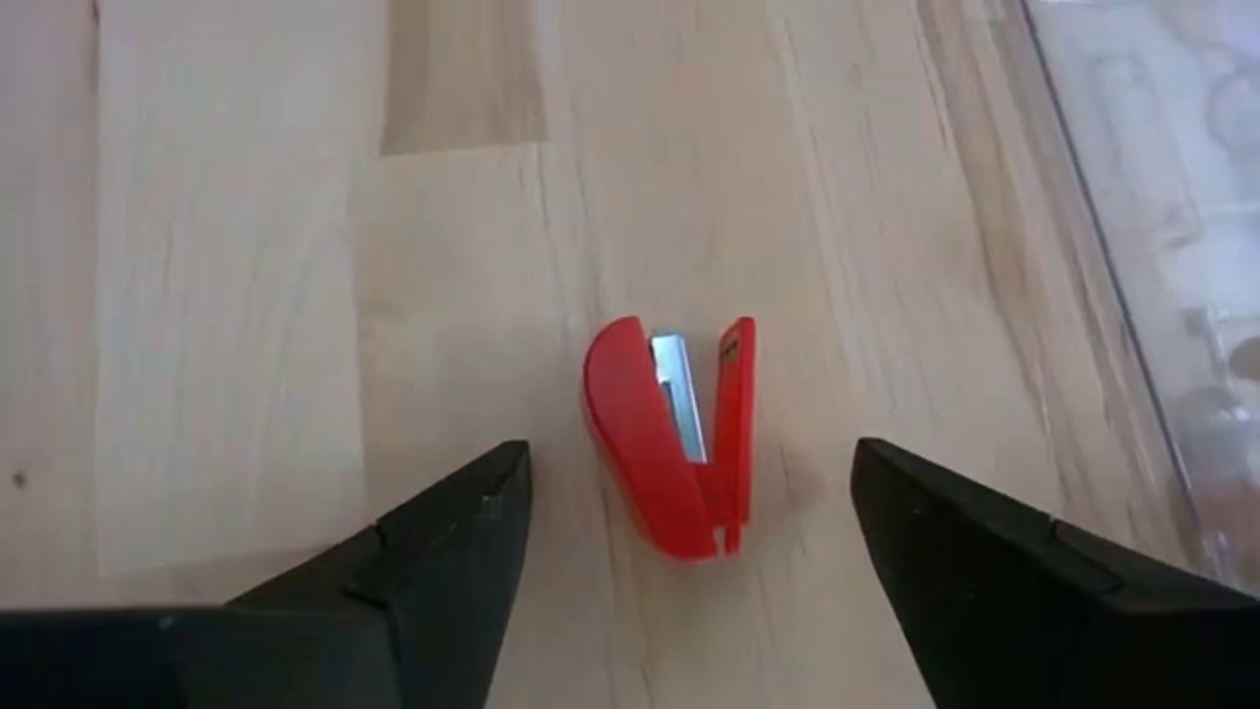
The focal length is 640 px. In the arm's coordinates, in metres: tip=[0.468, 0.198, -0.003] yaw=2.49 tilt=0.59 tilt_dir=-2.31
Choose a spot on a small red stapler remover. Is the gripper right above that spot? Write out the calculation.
Small red stapler remover: pixel (684, 489)
Going straight down, the gripper lands at: (696, 466)
Offset right in the picture ≈ -0.003 m
Offset up in the picture ≈ -0.004 m
Picture right, in the arm's axes = (cos(yaw), sin(yaw)) = (cos(2.49), sin(2.49)) = (-0.795, 0.606)
Picture up, in the arm's axes = (-sin(yaw), cos(yaw)) = (-0.606, -0.795)
Move = offset right · picture right + offset up · picture up = -0.003 · (-0.795, 0.606) + (-0.004) · (-0.606, -0.795) = (0.005, 0.001) m
New position = tip + move = (0.468, 0.198) + (0.005, 0.001) = (0.473, 0.199) m
Distance to move = √(0.005² + 0.001²) = 0.005 m
Lined up (within 0.02 m)? 0.005 < 0.02, so yes
